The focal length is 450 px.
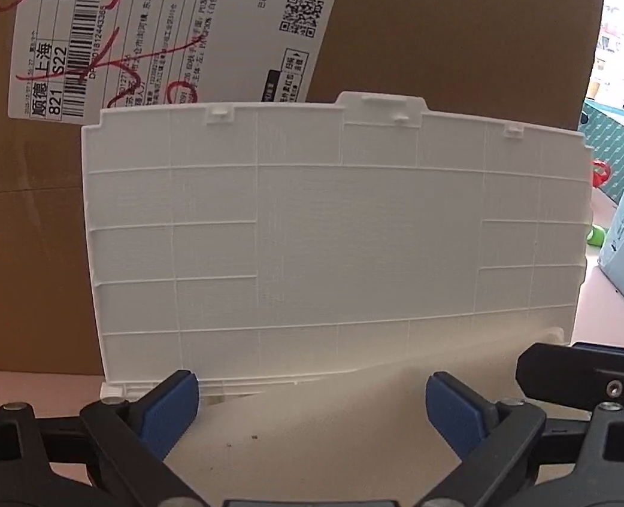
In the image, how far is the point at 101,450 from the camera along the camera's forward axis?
7.4cm

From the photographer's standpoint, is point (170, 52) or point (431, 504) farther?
point (170, 52)

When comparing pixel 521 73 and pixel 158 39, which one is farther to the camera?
pixel 521 73

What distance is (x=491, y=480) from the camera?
0.215 ft

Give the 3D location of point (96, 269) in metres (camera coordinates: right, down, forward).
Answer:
(-0.075, 0.005, 0.145)

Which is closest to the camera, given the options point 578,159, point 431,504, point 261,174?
point 431,504

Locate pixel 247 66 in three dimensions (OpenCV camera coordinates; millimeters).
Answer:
(-26, -76, 169)

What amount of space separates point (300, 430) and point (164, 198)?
0.318ft

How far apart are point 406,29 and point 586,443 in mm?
163

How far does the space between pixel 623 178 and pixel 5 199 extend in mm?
759

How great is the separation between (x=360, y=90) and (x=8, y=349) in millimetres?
267

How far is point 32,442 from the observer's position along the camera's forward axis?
70 mm

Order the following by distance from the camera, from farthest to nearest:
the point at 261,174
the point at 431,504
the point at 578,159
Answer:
1. the point at 578,159
2. the point at 261,174
3. the point at 431,504

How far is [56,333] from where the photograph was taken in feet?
0.79

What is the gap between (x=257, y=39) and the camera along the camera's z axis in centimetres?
16.3

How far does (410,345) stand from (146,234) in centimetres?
11.0

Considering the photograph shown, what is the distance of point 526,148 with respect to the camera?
0.546ft

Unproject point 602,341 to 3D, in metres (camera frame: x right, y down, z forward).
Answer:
(0.263, 0.077, 0.338)

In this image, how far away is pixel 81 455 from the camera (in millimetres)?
86

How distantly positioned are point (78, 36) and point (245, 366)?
14.9 cm

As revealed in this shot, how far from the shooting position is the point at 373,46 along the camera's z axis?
170mm

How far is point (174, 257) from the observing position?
15.0cm
